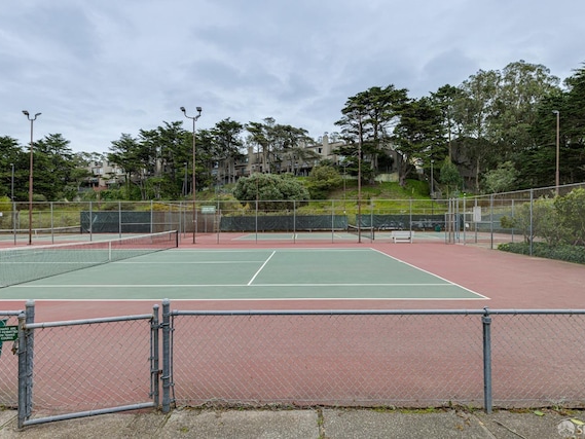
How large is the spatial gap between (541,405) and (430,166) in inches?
2626

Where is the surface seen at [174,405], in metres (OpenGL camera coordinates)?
(-1.12, -1.76, -3.49)

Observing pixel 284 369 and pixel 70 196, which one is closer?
pixel 284 369

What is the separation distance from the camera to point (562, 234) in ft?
50.8

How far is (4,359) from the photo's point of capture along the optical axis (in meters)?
4.90

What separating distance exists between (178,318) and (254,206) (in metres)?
43.4

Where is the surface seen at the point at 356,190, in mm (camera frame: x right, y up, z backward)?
(11942, 5380, -68572)

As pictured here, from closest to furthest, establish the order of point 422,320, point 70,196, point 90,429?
point 90,429 → point 422,320 → point 70,196

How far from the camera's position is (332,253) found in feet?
60.6

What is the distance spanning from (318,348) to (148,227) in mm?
34023

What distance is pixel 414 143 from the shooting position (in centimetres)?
6579

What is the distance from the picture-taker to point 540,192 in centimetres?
1964

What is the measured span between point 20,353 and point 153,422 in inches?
49.7

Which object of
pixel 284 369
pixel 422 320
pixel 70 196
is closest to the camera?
pixel 284 369

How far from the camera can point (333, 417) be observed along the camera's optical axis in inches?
128

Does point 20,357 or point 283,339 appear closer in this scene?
point 20,357

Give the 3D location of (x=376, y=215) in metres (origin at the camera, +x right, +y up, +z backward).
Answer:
(9.06, 0.44, -39.33)

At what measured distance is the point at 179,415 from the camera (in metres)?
3.33

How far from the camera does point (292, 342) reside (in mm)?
5266

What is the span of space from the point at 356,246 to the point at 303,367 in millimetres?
19151

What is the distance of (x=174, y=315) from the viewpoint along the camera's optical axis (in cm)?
335

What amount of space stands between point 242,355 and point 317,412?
173 centimetres

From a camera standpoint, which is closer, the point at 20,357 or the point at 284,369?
the point at 20,357
